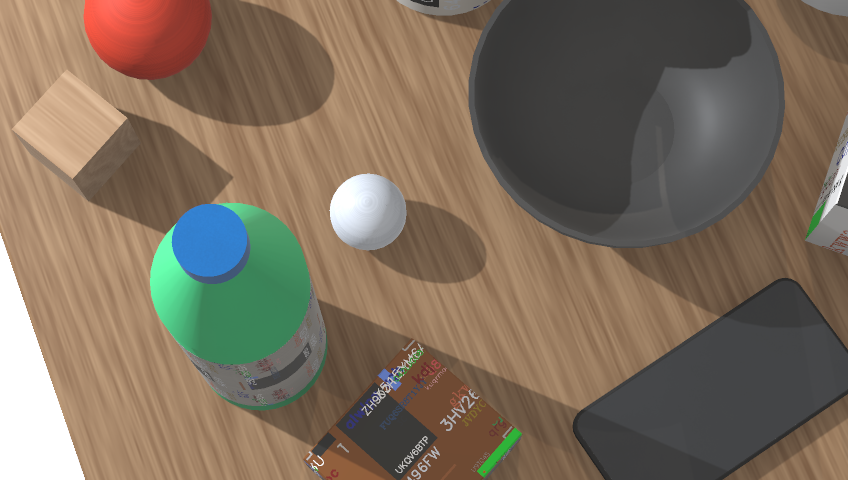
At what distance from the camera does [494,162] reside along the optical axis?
0.869 metres

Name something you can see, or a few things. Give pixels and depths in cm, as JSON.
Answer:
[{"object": "bowl", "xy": [626, 113], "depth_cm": 91.9}, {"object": "box", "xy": [414, 428], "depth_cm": 85.3}]

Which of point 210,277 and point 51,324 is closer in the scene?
point 210,277

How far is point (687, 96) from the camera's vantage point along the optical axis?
3.013ft

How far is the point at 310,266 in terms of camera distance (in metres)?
0.902

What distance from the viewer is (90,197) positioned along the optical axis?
91.0 centimetres

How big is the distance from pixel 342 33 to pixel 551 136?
12.8 centimetres

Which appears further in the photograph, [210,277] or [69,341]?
[69,341]

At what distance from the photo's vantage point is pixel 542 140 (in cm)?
91.3

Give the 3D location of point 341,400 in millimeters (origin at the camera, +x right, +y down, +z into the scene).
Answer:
(-43, 83, 884)

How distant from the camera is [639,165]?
91.1 cm

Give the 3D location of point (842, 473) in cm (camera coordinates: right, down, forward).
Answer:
(21.4, 11.9, 87.4)

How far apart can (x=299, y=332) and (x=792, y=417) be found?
0.270 meters

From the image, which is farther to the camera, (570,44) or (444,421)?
(570,44)

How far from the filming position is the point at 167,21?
0.873m

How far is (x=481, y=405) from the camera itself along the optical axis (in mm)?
856

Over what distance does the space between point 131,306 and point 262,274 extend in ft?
0.672

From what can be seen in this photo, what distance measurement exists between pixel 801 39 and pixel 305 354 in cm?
33.1
